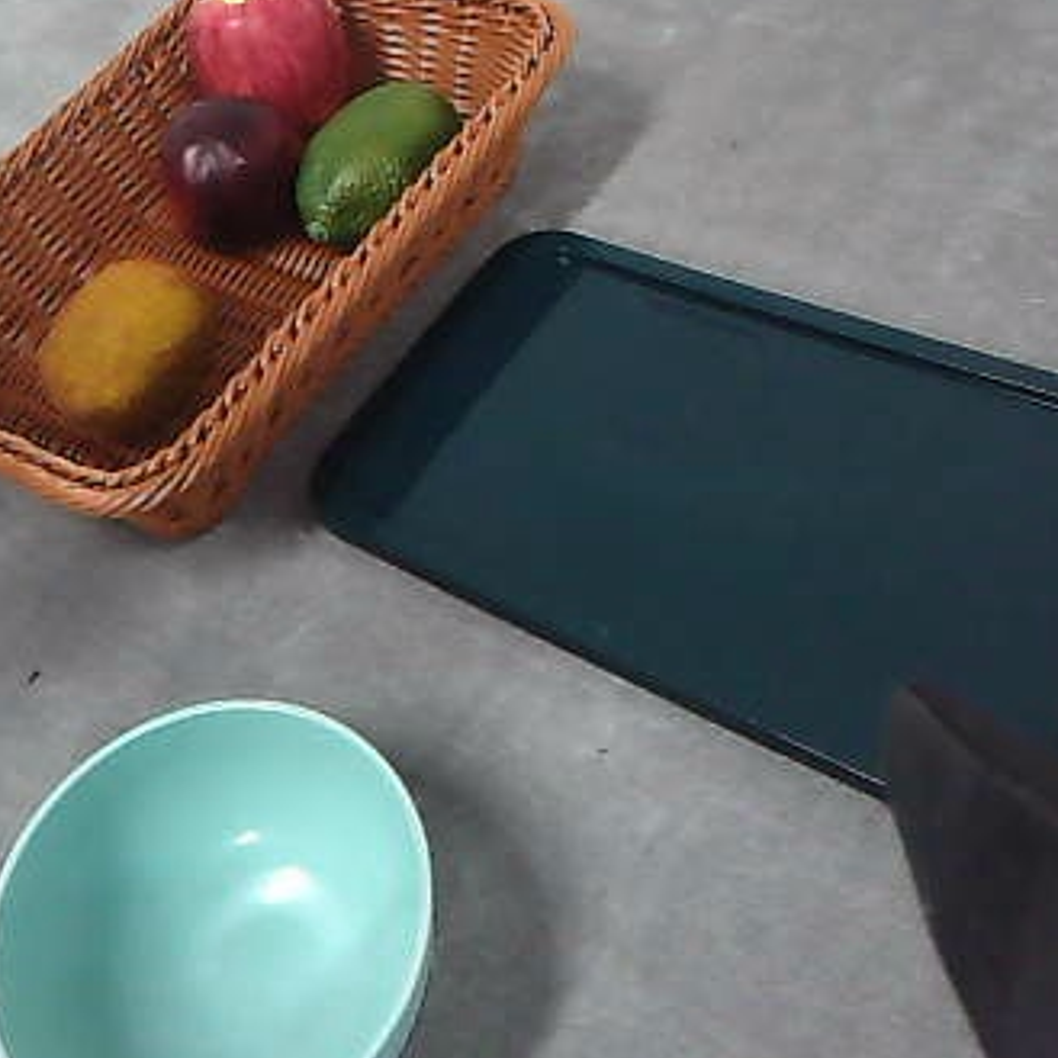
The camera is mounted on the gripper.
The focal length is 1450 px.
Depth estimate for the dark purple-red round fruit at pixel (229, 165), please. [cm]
57.8 centimeters
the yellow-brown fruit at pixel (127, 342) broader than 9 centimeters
No
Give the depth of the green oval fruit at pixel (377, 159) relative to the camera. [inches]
22.2 inches
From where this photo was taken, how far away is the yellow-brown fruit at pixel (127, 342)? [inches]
20.9 inches
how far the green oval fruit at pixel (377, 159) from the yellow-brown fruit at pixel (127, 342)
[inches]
4.8 inches
